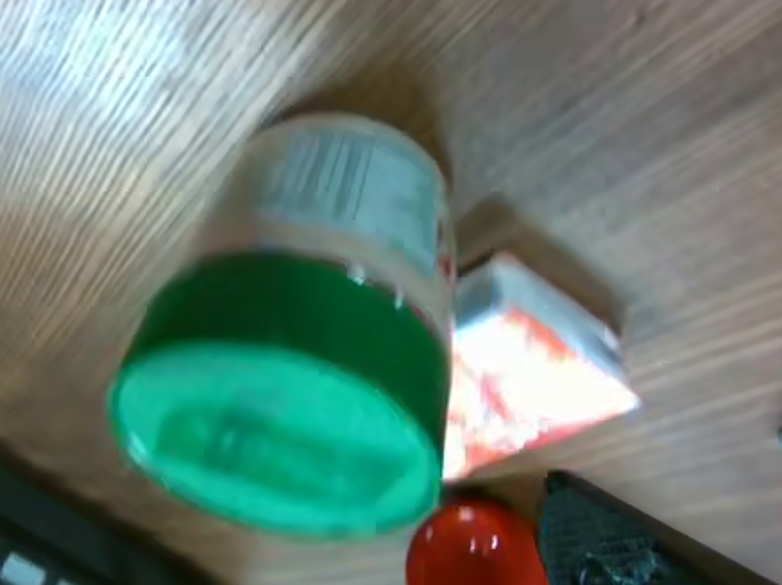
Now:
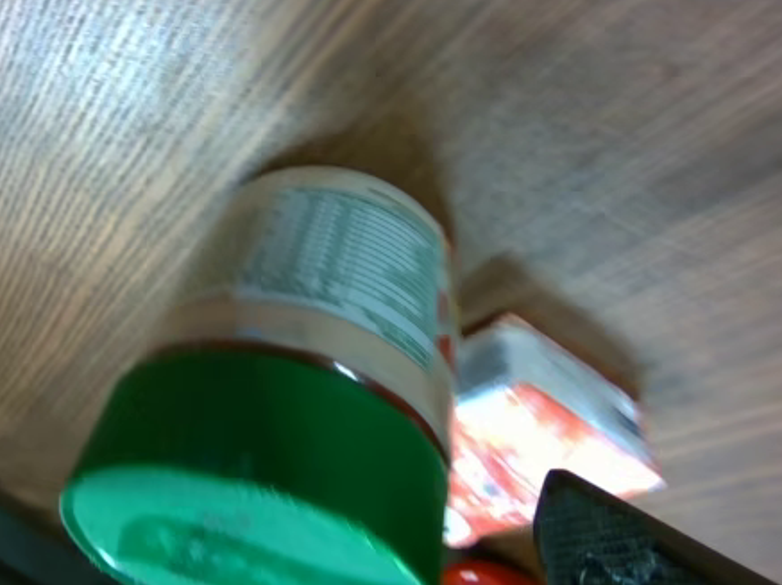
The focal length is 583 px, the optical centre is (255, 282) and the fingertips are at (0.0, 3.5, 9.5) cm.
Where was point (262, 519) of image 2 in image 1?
[289, 391]
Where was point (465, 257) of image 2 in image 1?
[461, 198]
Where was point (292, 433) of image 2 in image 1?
[316, 315]
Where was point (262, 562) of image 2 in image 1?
[286, 444]
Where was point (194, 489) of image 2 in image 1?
[230, 365]
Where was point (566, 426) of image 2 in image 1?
[552, 348]
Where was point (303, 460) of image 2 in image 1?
[326, 336]
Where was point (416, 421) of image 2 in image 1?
[421, 317]
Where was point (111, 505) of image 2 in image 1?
[155, 393]
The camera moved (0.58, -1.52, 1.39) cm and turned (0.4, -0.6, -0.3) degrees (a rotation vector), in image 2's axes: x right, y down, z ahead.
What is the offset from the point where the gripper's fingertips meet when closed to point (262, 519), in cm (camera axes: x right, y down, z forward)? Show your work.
Same point in image 1: (289, 391)
Lens distortion: small
Without the rotation = (289, 391) rotated by (-0.4, 0.6, 0.3) degrees = (295, 395)
Disparity in y = 395 - 519 = -124 px
Pixels from centre = 395 - 282 = 113 px
Depth = (focal length * move down - pixels from centre * move ahead) / disparity = (583 * (-1.52) - 113 * 1.39) / (-124) = (-886.16 - 157.07) / (-124) = -1043.23 / (-124) = 8.4 cm
Right of the camera = (x - centre x) * depth / focal length = (262 - 255) * 8.4 / 583 = 0.1 cm
Down from the camera = (y - centre y) * depth / focal length = (519 - 282) * 8.4 / 583 = 3.4 cm
Offset = (right, down, depth) - fingertips = (0.1, 3.4, 8.4) - (0.0, 3.5, 9.5) = (0.1, -0.1, -1.1) cm
Would closing now pinch that exact spot? yes
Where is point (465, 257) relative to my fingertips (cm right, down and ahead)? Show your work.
Same point in image 1: (461, 198)
Lens distortion: small
Without the rotation = (461, 198) rotated by (-0.4, 0.6, 0.3) degrees = (468, 203)
Disparity in y = 203 - 257 = -54 px
Pixels from centre = 203 - 282 = -79 px
Depth = (focal length * move down - pixels from centre * move ahead) / disparity = (583 * (-1.52) - (-79) * 1.39) / (-54) = (-886.16 - (-109.81)) / (-54) = -776.35 / (-54) = 14.4 cm
Right of the camera = (x - centre x) * depth / focal length = (465 - 255) * 14.4 / 583 = 5.2 cm
Down from the camera = (y - centre y) * depth / focal length = (257 - 282) * 14.4 / 583 = -0.6 cm
Offset = (right, down, depth) - fingertips = (5.2, -0.6, 14.4) - (0.0, 3.5, 9.5) = (5.2, -4.1, 4.9) cm
Would closing now pinch that exact spot? no
